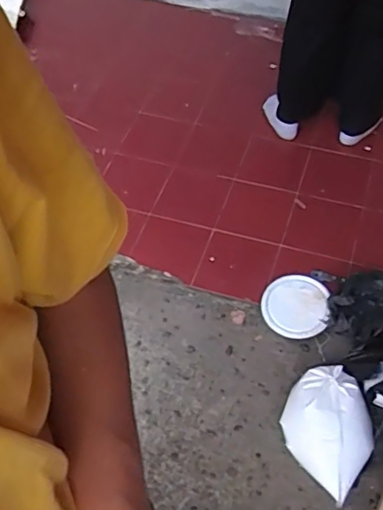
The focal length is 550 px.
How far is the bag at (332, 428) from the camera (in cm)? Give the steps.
Opposite edges: (340, 365), (340, 507)
Physical span ≈ 32.8 cm
Apparent span = 507 - 365 = 142 px
Depth = focal length * physical span / apparent span = 550 * 32.8 / 142 = 127.0 cm
